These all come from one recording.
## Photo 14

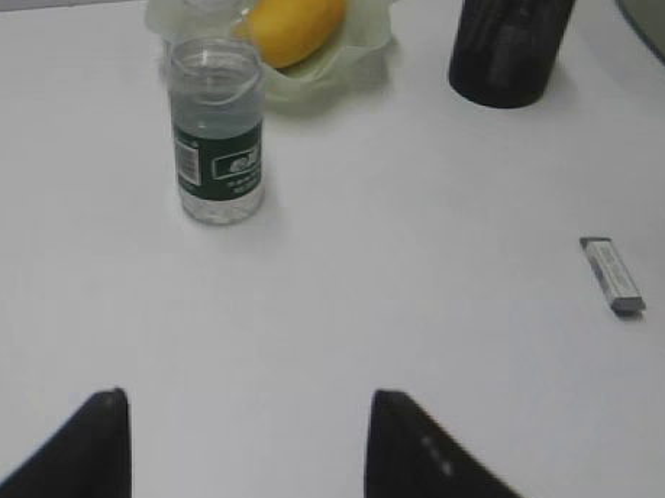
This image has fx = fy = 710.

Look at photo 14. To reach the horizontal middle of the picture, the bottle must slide right.
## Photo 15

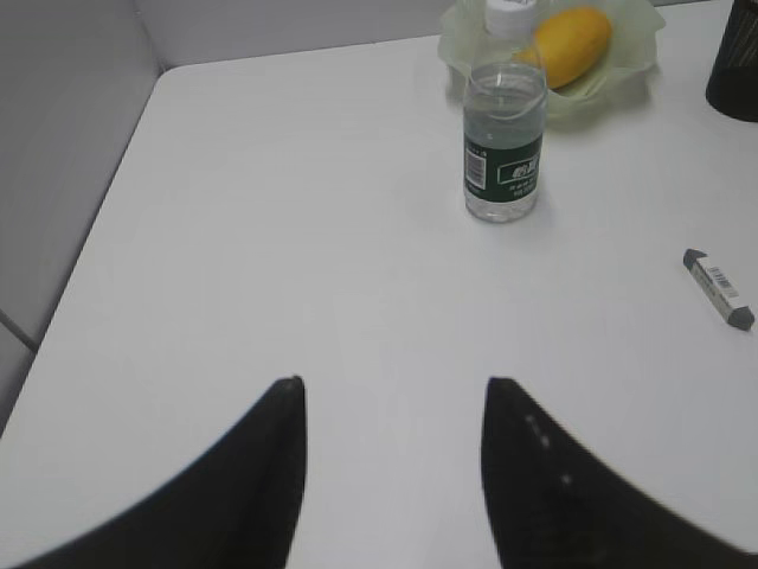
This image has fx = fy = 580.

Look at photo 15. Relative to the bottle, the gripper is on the left.
